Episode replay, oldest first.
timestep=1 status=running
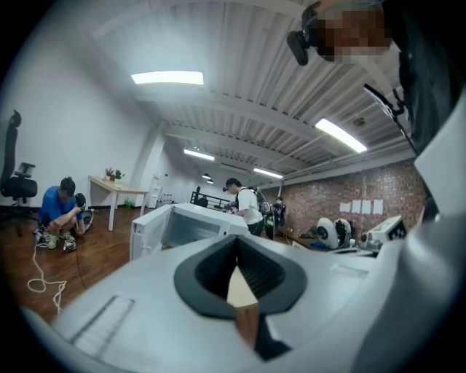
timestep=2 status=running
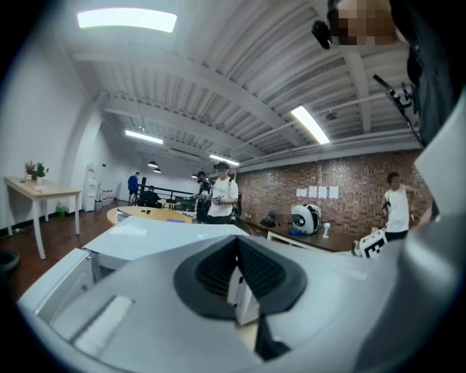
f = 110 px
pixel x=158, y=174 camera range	4.21 metres
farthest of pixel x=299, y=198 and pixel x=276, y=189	pixel x=276, y=189
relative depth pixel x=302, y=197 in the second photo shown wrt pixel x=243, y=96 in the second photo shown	1.16 metres
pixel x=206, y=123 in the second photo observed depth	2.74 metres
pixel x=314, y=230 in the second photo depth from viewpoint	1.17 metres
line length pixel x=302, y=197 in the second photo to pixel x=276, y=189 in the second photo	0.92 metres
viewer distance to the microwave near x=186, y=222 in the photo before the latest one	0.63 metres
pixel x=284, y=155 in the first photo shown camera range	3.40 metres
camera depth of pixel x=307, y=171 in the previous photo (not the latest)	3.36 metres
